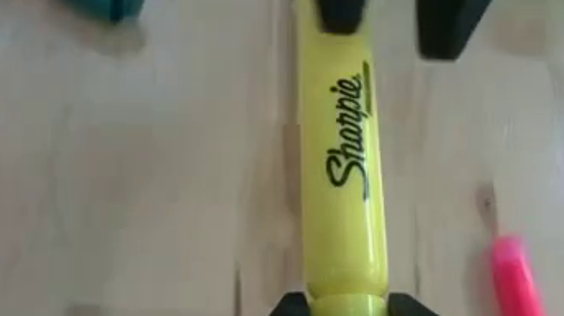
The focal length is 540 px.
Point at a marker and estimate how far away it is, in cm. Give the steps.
Location: (345, 221)
Edge pixels: (302, 208), (382, 204)
Size in pixels = sqrt((382 - 302)^2 + (208 - 204)^2) = 80 px
Physical size ≈ 1.6 cm
Depth = focal length * physical size / size in pixels = 540 * 1.6 / 80 = 10.8 cm
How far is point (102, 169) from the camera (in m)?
0.152
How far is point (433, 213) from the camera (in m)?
0.176
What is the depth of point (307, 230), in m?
0.105
